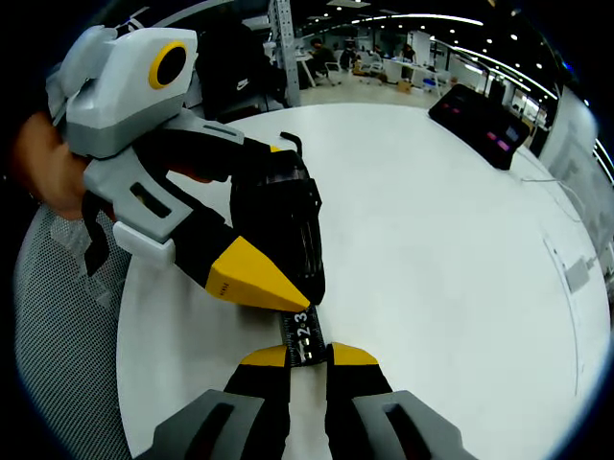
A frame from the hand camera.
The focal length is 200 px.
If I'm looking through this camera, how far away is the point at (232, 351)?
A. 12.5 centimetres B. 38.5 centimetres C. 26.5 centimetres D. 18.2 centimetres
A
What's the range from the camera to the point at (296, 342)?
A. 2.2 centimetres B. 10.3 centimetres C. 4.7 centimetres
B
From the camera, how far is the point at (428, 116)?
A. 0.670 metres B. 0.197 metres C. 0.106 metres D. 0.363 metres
D
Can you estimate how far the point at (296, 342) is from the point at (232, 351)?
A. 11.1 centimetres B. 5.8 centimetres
B
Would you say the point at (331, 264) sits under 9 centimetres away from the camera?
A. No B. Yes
A
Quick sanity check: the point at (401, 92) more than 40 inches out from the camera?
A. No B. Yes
B
